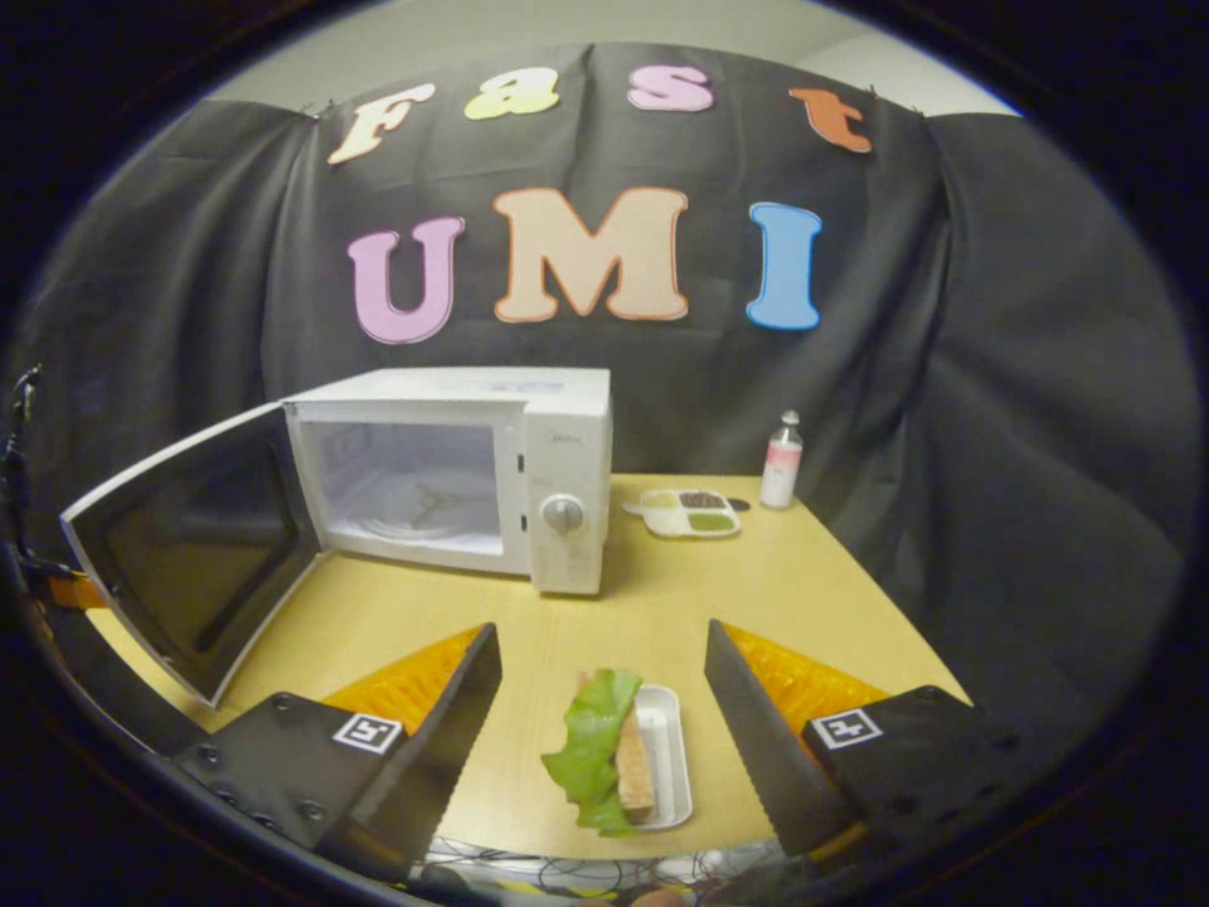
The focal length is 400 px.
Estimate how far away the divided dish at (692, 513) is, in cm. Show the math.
Actual size ≈ 17.6 cm
Opposite edges: (637, 513), (737, 513)
Size in pixels = 737 - 637 = 100 px
Distance from the camera = focal length × actual size / size in pixels = 400 × 17.6 / 100 = 70.4 cm
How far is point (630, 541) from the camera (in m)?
0.600
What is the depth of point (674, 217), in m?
0.620
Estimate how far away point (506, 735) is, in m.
0.261
